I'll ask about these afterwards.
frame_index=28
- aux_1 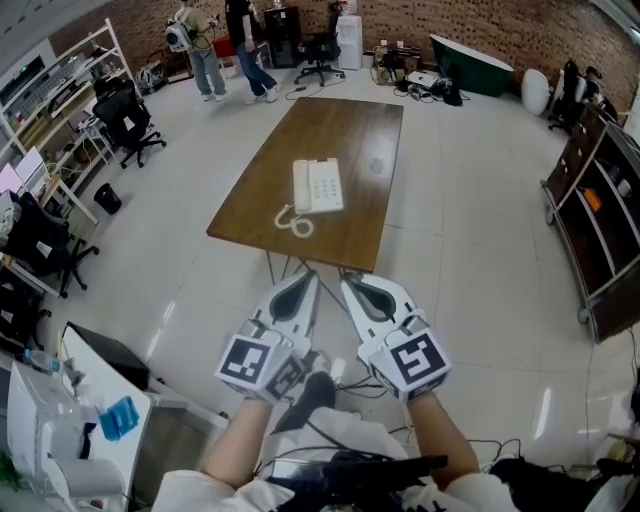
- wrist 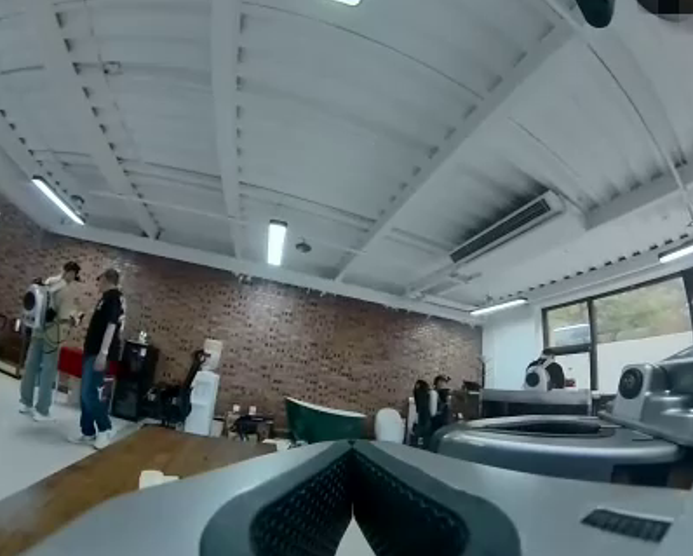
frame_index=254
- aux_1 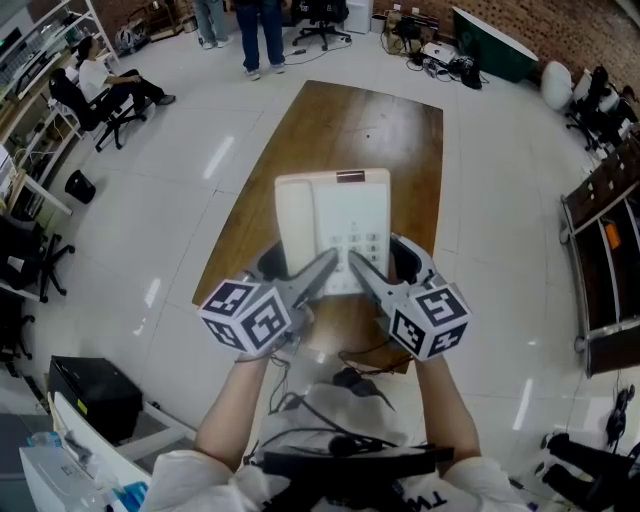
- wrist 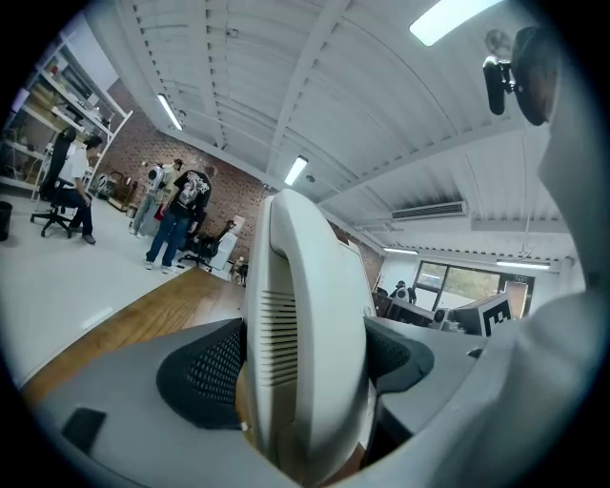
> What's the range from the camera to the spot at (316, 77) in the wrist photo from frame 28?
Approximately 1.60 metres.
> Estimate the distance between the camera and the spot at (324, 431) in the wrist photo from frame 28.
Approximately 3.14 metres.
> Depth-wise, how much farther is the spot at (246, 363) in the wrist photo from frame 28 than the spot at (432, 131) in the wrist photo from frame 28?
Approximately 1.82 metres.
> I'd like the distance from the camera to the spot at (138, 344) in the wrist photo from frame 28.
Approximately 2.99 metres.
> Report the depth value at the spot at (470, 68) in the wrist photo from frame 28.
Approximately 1.35 metres.
